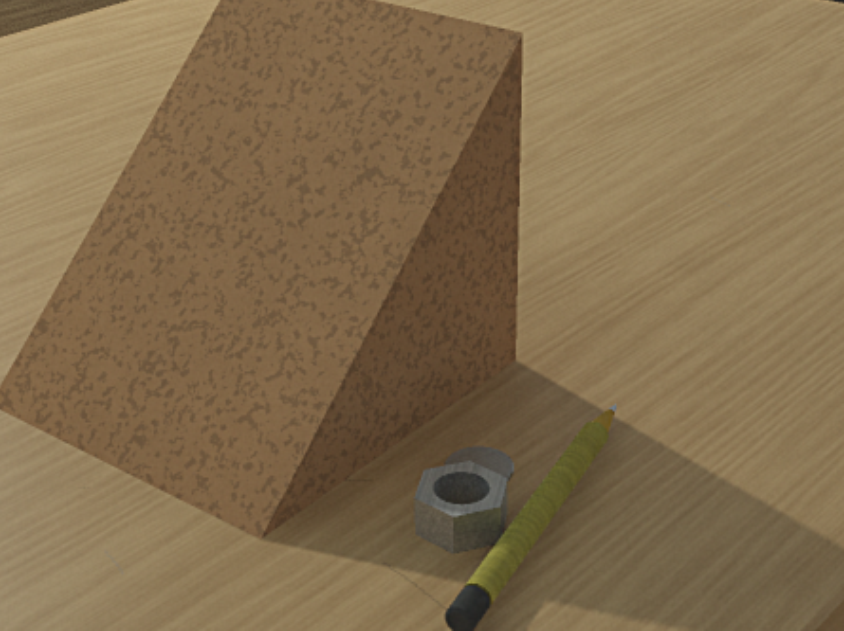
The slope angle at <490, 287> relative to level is 90°.
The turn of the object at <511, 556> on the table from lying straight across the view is 64°.
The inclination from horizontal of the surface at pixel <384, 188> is 42°.
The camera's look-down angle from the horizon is 28°.
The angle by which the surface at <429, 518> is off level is 89°.
